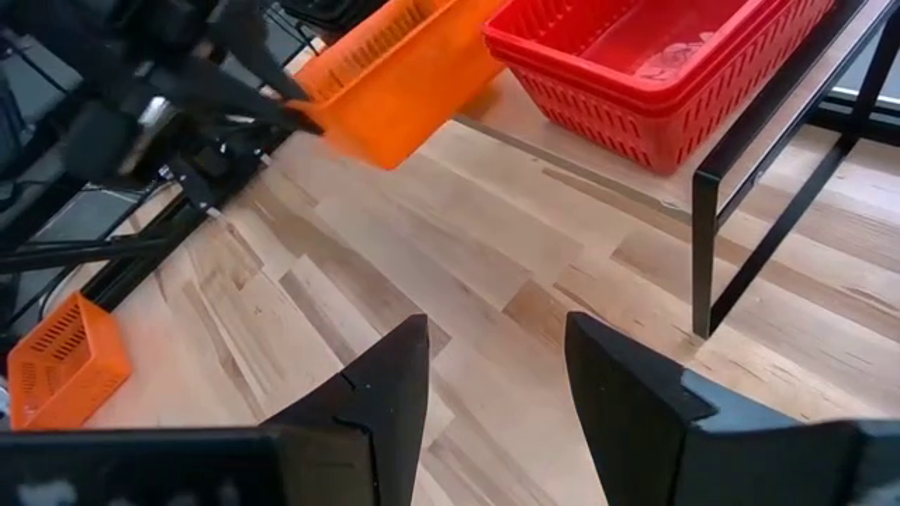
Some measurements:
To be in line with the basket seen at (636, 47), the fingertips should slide 9 centimetres right.
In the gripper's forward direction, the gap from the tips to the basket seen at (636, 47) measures 20 centimetres.
